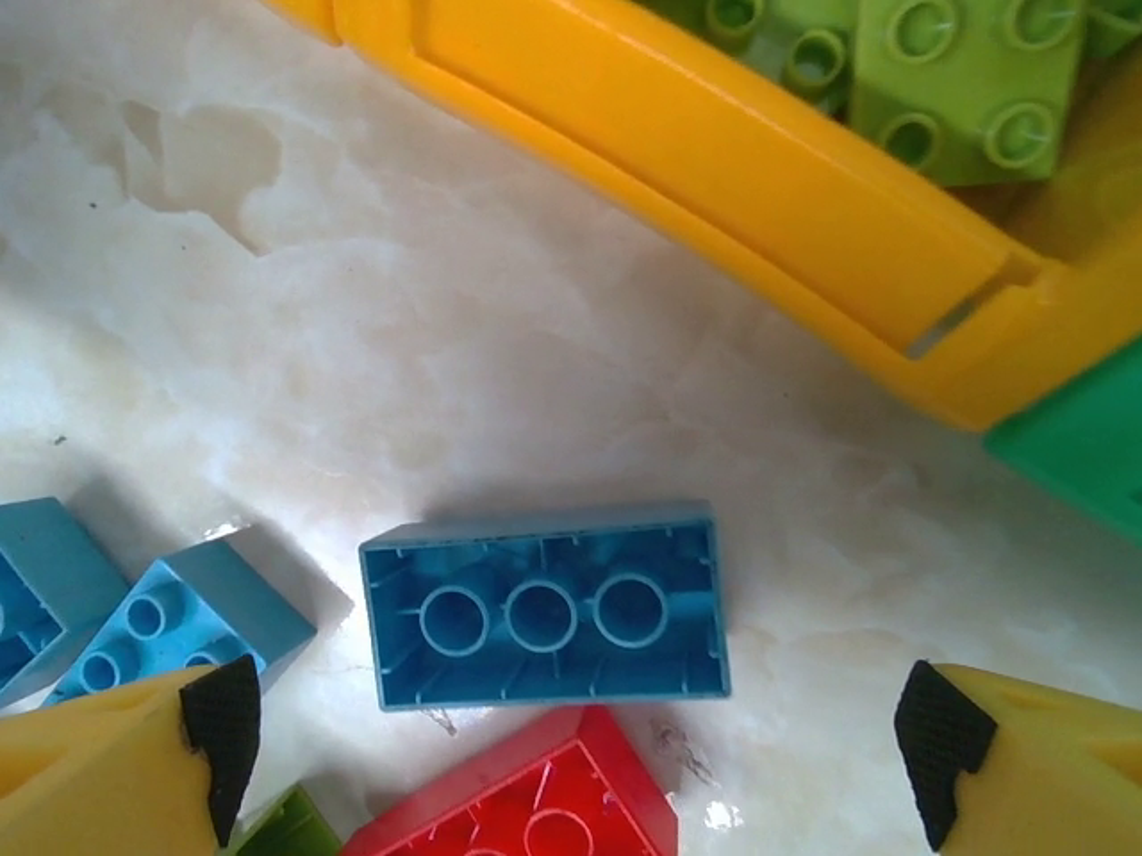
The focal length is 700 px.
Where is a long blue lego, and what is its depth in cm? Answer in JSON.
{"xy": [61, 587], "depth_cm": 14.4}
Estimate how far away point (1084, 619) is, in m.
0.131
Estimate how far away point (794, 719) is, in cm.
14.0
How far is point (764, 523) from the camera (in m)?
0.139
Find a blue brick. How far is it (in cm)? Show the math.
Location: (584, 605)
Opposite edges: (371, 625), (720, 598)
Size in pixels = √((720 − 371)² + (625 − 598)²) = 350 px
True size ≈ 6.3 cm
Distance from the camera = focal length × true size ÷ size in pixels = 700 × 6.3 ÷ 350 = 12.6 cm
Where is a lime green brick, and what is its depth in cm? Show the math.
Location: (966, 81)
Opposite edges: (852, 92), (1069, 92)
Size in pixels = 1069 − 852 = 217 px
True size ≈ 3.1 cm
Distance from the camera = focal length × true size ÷ size in pixels = 700 × 3.1 ÷ 217 = 10.0 cm
